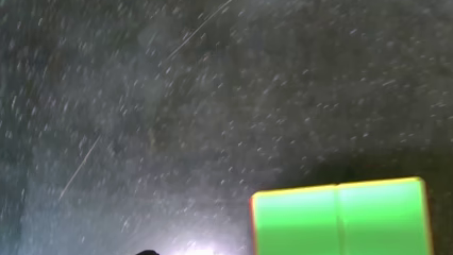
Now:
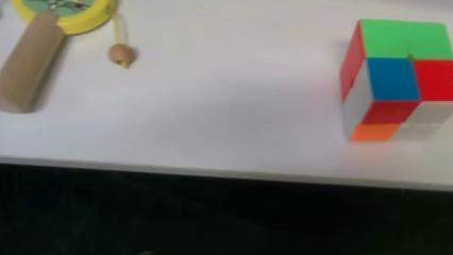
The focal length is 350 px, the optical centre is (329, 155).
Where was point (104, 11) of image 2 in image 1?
out of view
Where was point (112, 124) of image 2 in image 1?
out of view
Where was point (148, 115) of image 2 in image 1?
out of view
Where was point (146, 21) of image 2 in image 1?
out of view
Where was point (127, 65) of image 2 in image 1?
out of view
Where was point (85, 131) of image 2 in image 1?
out of view
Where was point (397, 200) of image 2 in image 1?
out of view
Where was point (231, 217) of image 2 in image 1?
out of view
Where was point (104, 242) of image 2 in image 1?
out of view
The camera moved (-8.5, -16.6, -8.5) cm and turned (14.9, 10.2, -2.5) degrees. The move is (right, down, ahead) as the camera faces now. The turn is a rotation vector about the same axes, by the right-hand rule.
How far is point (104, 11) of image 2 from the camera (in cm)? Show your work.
In image 1: out of view, so can't triangulate
Depth ≈ 20.3 cm
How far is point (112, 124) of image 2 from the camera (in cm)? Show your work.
In image 1: out of view, so can't triangulate
Depth ≈ 18.7 cm
